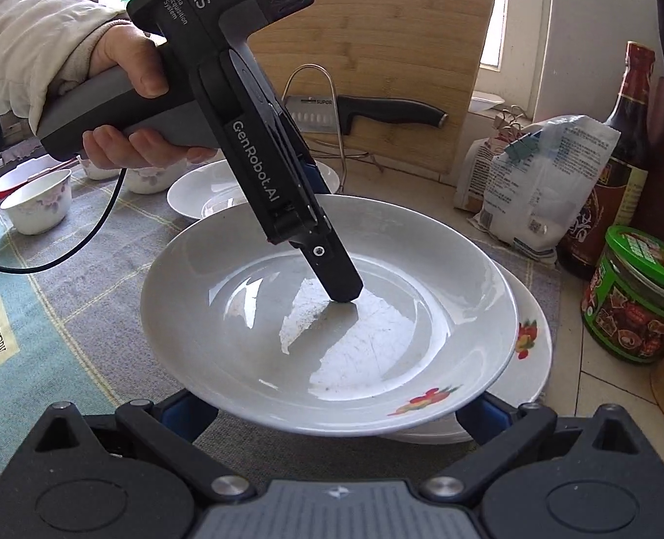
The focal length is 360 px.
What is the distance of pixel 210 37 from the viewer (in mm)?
124

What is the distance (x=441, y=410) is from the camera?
96mm

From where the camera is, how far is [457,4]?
315 mm

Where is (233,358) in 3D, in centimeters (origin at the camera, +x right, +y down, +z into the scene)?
(-4.0, 3.6, 14.2)

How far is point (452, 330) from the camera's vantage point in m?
0.16

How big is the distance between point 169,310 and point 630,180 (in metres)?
0.35

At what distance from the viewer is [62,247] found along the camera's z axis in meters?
0.32

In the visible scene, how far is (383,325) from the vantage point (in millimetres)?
162

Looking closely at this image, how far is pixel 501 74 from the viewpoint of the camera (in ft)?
1.43

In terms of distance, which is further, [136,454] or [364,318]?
[364,318]

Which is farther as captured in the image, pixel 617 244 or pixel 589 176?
pixel 589 176

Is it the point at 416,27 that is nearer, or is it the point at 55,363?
the point at 55,363

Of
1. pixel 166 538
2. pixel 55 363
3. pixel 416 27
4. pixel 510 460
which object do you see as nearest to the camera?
pixel 166 538

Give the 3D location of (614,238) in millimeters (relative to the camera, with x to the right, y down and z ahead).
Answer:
(216, -28, 217)

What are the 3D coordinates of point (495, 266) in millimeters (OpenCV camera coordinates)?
(78, -2, 162)

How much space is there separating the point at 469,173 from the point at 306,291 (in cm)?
28.7

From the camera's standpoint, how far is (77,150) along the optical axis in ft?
0.56

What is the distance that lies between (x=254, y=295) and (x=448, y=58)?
0.33 metres

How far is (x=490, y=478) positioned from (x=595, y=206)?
12.40 inches

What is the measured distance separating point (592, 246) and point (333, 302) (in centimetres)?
27.3

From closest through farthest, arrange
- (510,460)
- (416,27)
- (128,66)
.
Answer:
(510,460), (128,66), (416,27)

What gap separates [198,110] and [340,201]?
98 millimetres

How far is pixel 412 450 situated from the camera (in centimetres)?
17.0
